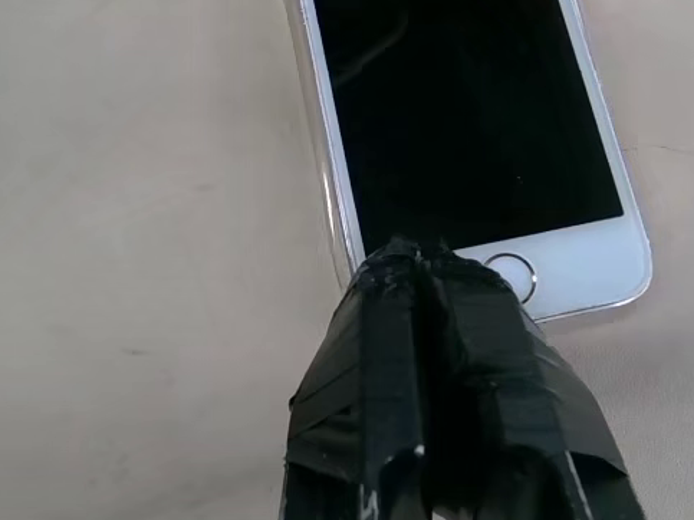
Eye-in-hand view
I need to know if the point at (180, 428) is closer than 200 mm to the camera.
Yes
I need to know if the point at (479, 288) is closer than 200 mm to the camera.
Yes
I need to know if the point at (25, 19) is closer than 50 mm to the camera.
No
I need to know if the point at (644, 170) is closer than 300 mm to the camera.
Yes
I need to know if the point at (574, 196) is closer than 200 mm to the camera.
Yes
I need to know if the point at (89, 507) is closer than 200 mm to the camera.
Yes
